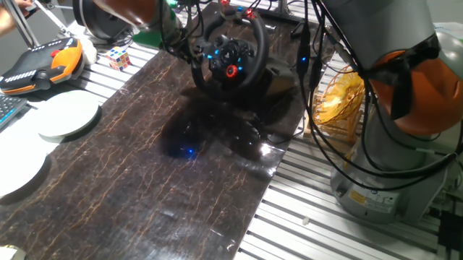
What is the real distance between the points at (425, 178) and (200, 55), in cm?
61.1
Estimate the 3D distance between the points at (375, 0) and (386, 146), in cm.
31.6
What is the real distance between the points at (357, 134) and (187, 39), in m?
0.492
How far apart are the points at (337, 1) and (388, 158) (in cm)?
34.0
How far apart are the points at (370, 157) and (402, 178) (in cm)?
7.0
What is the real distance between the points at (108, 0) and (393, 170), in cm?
64.1
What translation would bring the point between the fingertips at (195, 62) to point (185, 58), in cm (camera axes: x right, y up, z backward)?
-2.8, 0.6, 2.4
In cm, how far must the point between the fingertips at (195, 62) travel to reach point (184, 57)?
4.2
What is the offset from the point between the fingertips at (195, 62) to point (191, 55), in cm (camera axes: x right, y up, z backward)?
-0.5, 0.4, 7.1
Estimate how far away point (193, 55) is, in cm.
95.3
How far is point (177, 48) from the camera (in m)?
0.873
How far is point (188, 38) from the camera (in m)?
0.890
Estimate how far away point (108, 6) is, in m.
0.654
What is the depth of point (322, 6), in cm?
50.7
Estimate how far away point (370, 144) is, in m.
0.676
